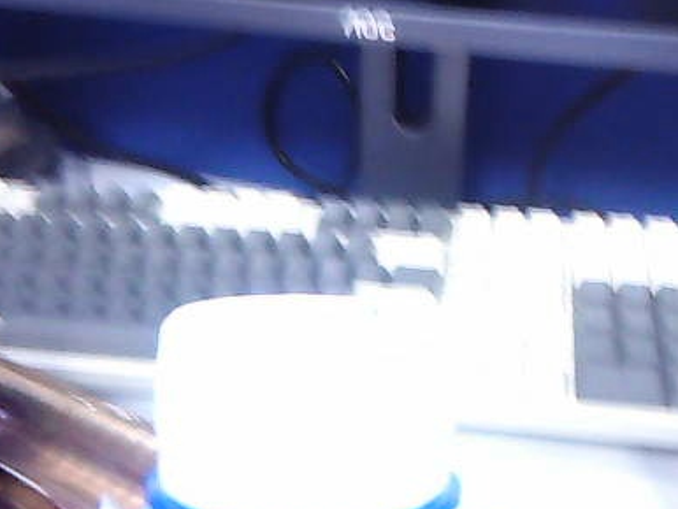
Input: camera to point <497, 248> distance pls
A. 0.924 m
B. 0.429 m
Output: B.
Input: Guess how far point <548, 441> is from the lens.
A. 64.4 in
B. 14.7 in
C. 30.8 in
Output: B.
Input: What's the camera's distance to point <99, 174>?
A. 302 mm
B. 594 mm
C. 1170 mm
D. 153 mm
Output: B.
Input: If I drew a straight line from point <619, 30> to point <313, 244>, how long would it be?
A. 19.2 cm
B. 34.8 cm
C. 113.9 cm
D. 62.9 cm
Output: A.
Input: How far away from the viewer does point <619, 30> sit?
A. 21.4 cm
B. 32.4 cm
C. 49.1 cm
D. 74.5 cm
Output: B.
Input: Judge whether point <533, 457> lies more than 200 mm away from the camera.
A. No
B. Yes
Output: B.
